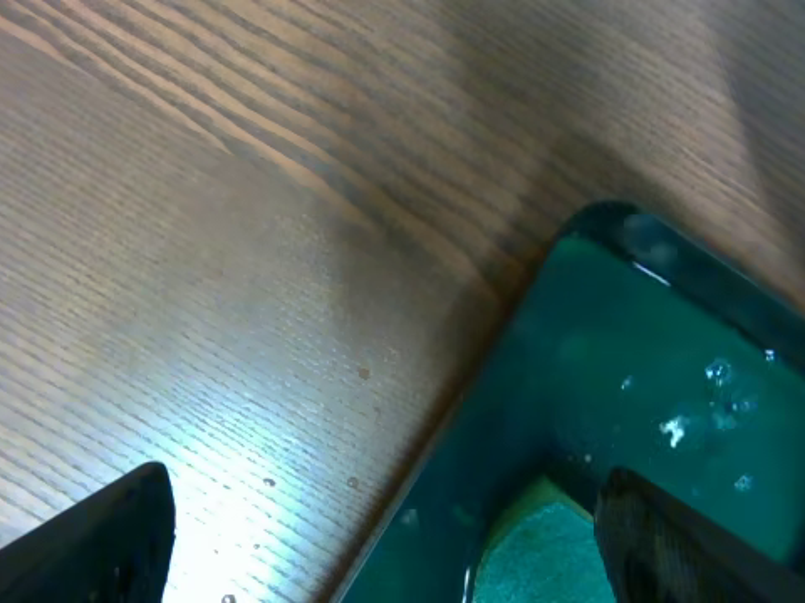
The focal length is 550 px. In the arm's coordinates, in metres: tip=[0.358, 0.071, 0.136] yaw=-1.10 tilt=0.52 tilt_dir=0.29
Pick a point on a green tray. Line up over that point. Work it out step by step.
Green tray: at (685, 386)
Where the gripper would land: (349, 396)
Error right in the image: about 0.155 m
Error up in the image: about 0.005 m
Image right, in the arm's axes = (cos(yaw), sin(yaw)) = (cos(-1.10), sin(-1.10)) = (0.454, -0.891)
Image up, in the arm's axes = (-sin(yaw), cos(yaw)) = (0.891, 0.454)
Move = error right * image right + error up * image up = 0.155 * (0.454, -0.891) + 0.005 * (0.891, 0.454) = (0.075, -0.136) m
Goal = tip + move = (0.358, 0.071) + (0.075, -0.136) = (0.433, -0.065) m
Distance to move = sqrt(0.075^2 + (-0.136)^2) = 0.155 m
Lined up already (within 0.02 m)? 0.155 >= 0.02, so no
